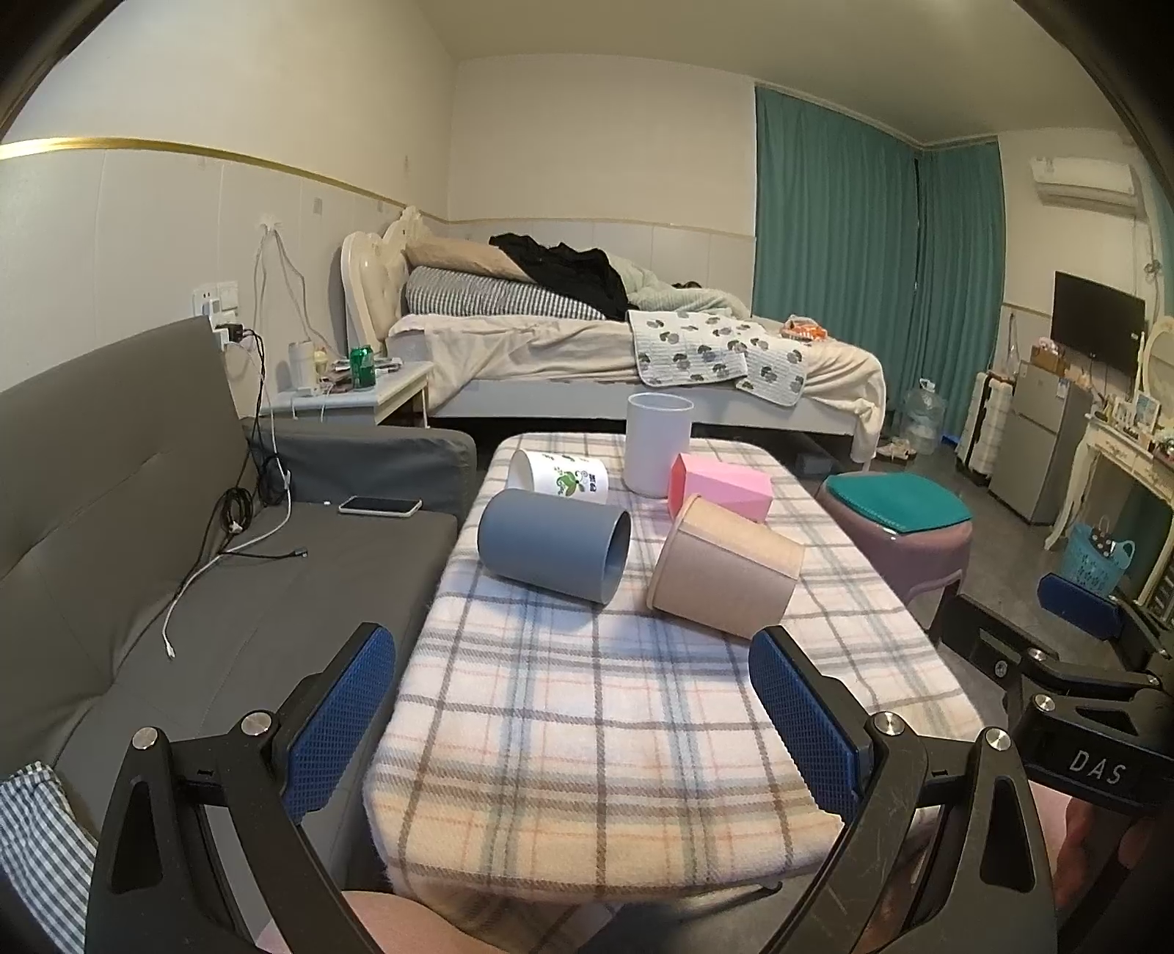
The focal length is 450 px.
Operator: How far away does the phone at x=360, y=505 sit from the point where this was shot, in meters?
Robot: 0.843 m.
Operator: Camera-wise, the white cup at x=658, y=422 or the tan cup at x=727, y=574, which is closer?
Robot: The tan cup.
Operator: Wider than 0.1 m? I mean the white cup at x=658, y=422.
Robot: No.
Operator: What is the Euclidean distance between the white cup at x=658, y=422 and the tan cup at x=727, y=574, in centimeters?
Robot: 22.1 cm.
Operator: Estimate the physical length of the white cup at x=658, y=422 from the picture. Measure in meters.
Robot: 0.119 m.
